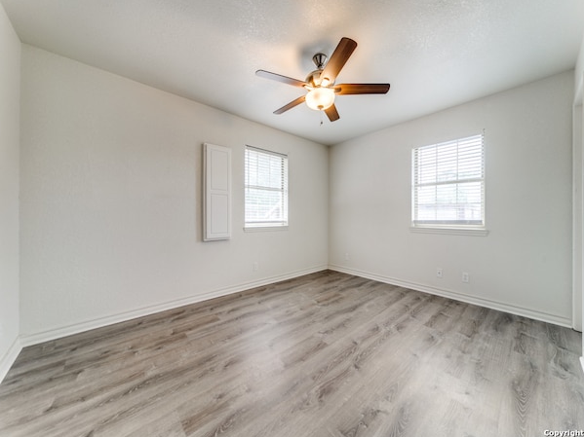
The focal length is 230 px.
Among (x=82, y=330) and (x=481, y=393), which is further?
(x=82, y=330)

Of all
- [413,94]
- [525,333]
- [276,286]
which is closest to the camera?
[525,333]

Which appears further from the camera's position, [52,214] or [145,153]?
[145,153]

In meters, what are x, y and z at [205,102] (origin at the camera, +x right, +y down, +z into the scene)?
(-1.12, -1.52, 3.03)

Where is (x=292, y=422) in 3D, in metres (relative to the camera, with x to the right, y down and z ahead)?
(0.01, 1.12, 1.31)

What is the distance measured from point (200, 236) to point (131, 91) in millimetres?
1806

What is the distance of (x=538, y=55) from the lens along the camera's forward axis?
6.74 ft

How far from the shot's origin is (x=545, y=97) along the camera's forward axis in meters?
2.40

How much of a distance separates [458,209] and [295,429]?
3131mm

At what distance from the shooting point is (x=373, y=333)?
2233 millimetres

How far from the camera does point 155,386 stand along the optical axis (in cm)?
159

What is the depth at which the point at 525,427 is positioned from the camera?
124 centimetres

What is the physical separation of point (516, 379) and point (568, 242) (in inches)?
66.5

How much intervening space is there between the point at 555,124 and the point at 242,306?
13.1 feet

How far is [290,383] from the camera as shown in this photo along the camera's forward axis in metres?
1.60

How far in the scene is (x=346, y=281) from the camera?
12.7ft

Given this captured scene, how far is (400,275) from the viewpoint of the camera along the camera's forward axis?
12.0 feet

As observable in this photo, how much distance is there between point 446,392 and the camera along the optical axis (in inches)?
59.0

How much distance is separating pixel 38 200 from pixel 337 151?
4191 mm

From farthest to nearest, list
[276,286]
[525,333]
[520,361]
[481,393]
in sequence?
[276,286], [525,333], [520,361], [481,393]

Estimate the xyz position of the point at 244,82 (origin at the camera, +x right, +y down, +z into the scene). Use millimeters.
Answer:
(-520, -1510, 2541)

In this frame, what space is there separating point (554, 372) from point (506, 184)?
6.27 ft
